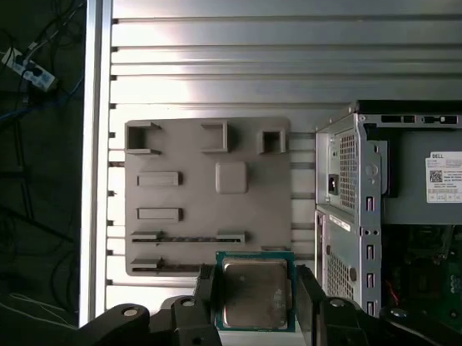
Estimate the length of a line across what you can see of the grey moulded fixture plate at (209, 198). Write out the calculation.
True span ≈ 21.8 cm
Edge pixels: (125, 197), (290, 197)
Span in pixels = 290 − 125 = 165 px
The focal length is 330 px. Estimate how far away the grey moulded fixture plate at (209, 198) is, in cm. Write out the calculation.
Depth = focal length × true span / span in pixels = 330 × 21.8 / 165 = 43.6 cm
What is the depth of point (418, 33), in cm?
43.6
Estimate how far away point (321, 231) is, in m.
0.390
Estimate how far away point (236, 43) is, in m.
0.447
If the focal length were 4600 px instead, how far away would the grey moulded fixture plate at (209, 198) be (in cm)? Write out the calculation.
Depth = focal length × true span / span in pixels = 4600 × 21.8 / 165 = 607.8 cm
